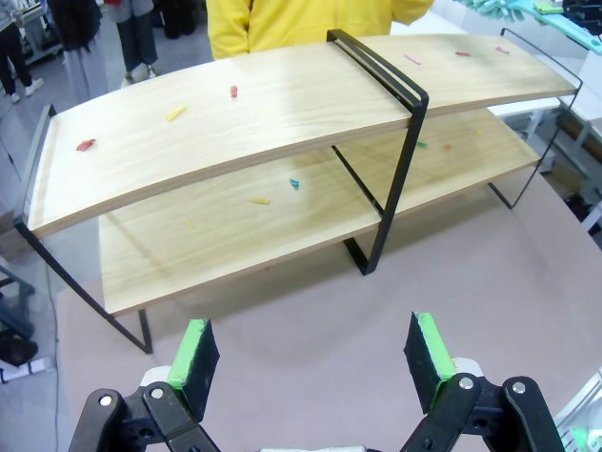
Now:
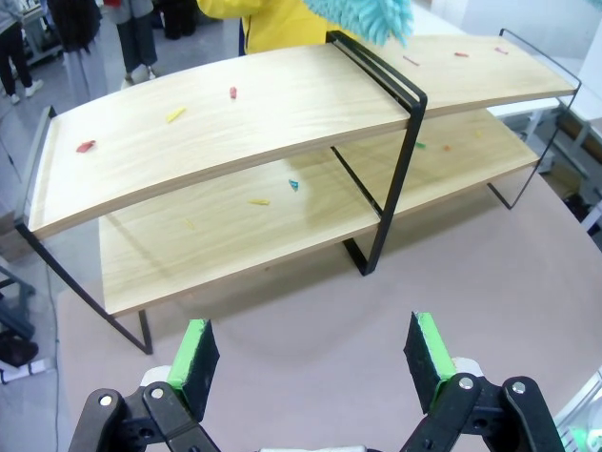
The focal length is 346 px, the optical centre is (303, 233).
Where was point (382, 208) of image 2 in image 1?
[383, 207]
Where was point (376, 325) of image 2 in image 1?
[377, 325]
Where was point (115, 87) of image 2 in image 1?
[115, 85]
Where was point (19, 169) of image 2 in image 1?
[19, 168]
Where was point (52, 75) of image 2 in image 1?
[52, 74]
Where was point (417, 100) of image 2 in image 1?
[419, 99]
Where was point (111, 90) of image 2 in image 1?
[112, 88]
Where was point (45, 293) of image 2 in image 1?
[44, 292]
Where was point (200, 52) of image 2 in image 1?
[201, 51]
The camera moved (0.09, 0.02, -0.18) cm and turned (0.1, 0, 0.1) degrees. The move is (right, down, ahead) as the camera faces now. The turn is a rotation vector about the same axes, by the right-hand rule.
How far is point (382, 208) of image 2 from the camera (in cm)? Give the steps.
In image 1: (383, 207)
Lens distortion: small
Without the rotation = (383, 207) rotated by (-0.1, 0, -0.1) degrees = (383, 207)
Disparity in x = 383 - 382 = 1 px, too small to triangulate
Depth by eye ~ 49.7 cm
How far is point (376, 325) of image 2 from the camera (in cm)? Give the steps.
In image 1: (377, 325)
Lens distortion: small
Without the rotation = (377, 325) rotated by (-0.1, 0, -0.1) degrees = (377, 326)
Disparity in x = 377 - 376 = 1 px, too small to triangulate
Depth by eye ~ 55.9 cm
